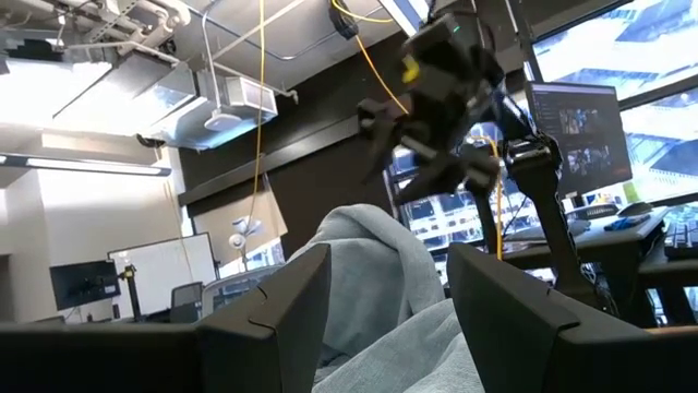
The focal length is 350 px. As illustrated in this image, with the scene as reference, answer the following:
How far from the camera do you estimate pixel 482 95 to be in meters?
0.44

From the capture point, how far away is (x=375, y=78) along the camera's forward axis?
10.975ft

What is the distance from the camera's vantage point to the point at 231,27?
9.097 feet

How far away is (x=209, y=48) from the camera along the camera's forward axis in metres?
2.94

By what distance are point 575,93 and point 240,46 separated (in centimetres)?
267.7

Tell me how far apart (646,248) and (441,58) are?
0.84 m

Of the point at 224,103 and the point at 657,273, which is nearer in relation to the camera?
the point at 657,273

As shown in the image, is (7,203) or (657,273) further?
(7,203)

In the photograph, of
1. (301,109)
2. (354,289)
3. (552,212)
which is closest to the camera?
(354,289)

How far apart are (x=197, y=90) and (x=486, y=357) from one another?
11.128 ft

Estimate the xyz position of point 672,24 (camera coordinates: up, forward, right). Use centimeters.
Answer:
(126.8, 252.9, 230.9)

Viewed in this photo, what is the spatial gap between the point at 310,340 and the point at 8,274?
4630mm

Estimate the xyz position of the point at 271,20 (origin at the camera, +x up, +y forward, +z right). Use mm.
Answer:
(1424, 2775, -643)

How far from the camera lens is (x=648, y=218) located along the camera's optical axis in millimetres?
960

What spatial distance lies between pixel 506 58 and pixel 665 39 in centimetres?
107.0

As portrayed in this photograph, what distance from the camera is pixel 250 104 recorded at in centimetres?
331.5

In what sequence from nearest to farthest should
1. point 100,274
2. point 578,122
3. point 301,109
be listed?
1. point 578,122
2. point 100,274
3. point 301,109

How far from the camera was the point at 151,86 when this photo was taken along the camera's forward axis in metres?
2.78

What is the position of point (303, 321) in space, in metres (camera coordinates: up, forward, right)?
(-0.025, 0.073, -0.010)

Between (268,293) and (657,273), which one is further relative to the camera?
(657,273)

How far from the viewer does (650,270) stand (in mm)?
771

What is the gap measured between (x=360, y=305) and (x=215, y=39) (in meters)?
3.10

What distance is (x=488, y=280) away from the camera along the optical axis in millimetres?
78
